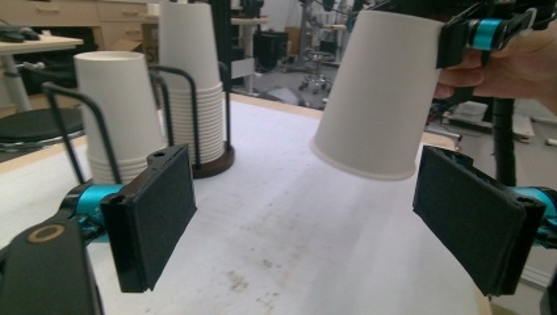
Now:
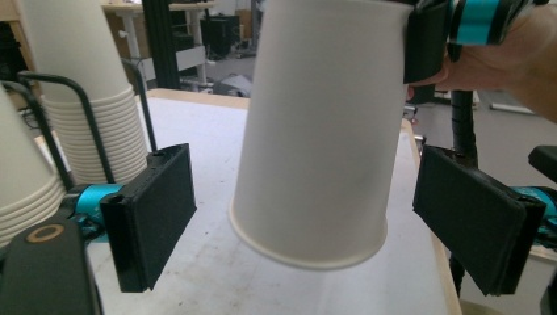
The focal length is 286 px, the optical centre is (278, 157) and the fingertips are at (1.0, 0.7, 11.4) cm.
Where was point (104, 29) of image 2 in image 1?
[211, 34]
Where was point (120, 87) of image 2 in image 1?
[215, 81]
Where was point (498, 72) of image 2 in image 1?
[530, 84]
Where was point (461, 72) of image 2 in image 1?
[498, 81]
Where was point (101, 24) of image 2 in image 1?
[210, 31]
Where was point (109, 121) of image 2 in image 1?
[205, 107]
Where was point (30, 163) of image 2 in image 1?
[154, 129]
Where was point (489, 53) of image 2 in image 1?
[520, 67]
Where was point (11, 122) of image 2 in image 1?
[149, 98]
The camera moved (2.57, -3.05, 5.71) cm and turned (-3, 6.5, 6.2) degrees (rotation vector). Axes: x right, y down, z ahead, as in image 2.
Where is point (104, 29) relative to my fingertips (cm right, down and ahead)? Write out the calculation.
In image 1: (211, 34)
Lens distortion: small
Without the rotation = (211, 34) rotated by (3, -6.5, -6.2) degrees = (159, 21)
Shift in x = 159 - 104 = 55 px
Pixels from centre = 159 - 278 = -119 px
Depth = (focal length * move right - pixels from centre * move ahead) / shift = (286 * 2.57 - (-119) * 5.71) / 55 = (735.02 - (-679.49)) / 55 = 1414.51 / 55 = 25.7 cm
Right of the camera ≈ -15.9 cm
Down from the camera ≈ -11.6 cm
From the fingertips = (right, down, depth) - fingertips = (-15.9, -11.6, 25.7) - (1.0, 0.7, 11.4) = (-16.9, -12.3, 14.3) cm
Would closing now pinch that exact spot? no
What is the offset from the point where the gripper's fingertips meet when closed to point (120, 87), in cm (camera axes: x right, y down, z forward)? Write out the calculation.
In image 1: (215, 81)
Lens distortion: small
Without the rotation = (215, 81) rotated by (3, -6.5, -6.2) degrees = (170, 71)
Shift in x = 170 - 120 = 50 px
Pixels from centre = 170 - 278 = -108 px
Depth = (focal length * move right - pixels from centre * move ahead) / shift = (286 * 2.57 - (-108) * 5.71) / 50 = (735.02 - (-616.68)) / 50 = 1351.7 / 50 = 27.0 cm
Right of the camera ≈ -15.1 cm
Down from the camera ≈ -6.7 cm
From the fingertips = (right, down, depth) - fingertips = (-15.1, -6.7, 27.0) - (1.0, 0.7, 11.4) = (-16.1, -7.4, 15.6) cm
Would closing now pinch that exact spot? no
